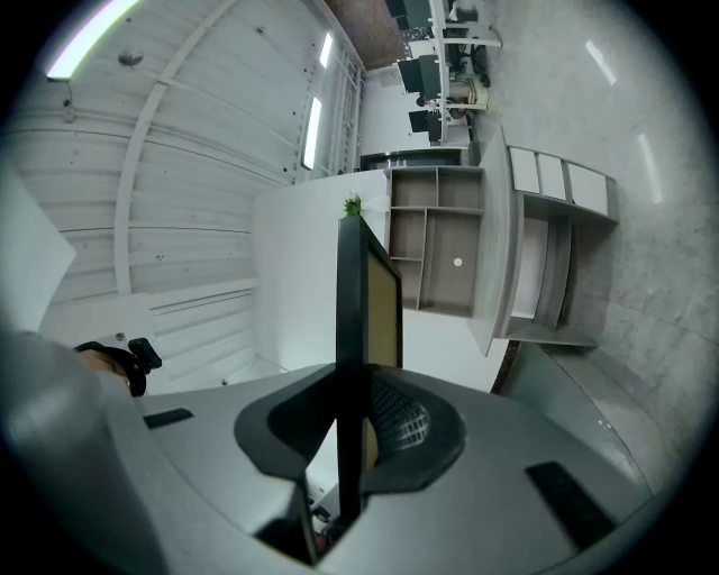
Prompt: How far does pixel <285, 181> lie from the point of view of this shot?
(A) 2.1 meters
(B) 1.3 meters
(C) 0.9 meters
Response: A

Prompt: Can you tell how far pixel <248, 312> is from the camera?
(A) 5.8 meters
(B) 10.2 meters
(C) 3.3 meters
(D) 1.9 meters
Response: D

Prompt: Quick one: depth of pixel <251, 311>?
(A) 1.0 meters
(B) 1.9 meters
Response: B

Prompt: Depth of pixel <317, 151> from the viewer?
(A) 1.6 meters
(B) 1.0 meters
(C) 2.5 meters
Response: C

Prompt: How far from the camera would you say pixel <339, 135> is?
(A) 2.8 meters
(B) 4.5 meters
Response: A

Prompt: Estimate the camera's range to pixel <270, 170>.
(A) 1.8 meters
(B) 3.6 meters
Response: A

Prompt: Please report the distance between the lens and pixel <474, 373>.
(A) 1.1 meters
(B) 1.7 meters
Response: A

